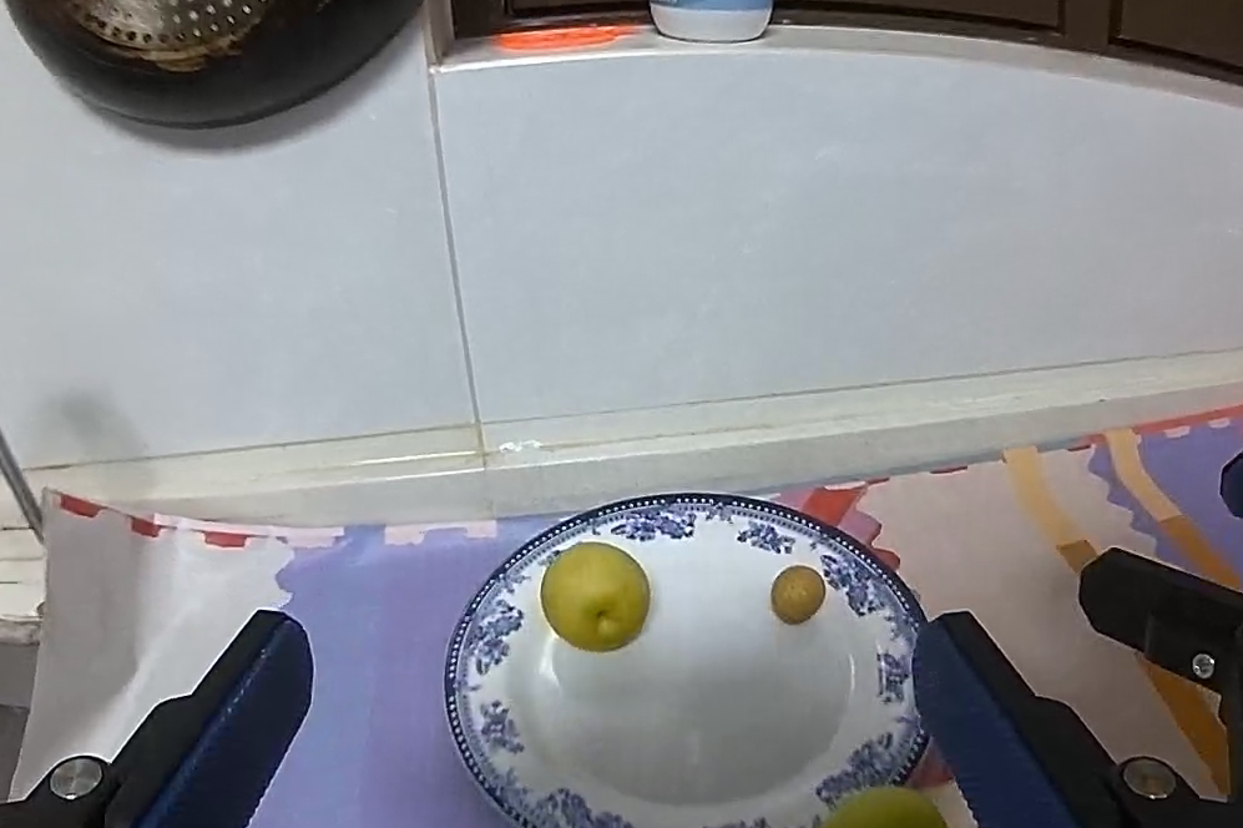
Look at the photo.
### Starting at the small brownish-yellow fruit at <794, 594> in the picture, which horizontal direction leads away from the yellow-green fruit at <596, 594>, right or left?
Right

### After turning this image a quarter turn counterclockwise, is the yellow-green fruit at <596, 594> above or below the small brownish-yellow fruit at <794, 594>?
Below

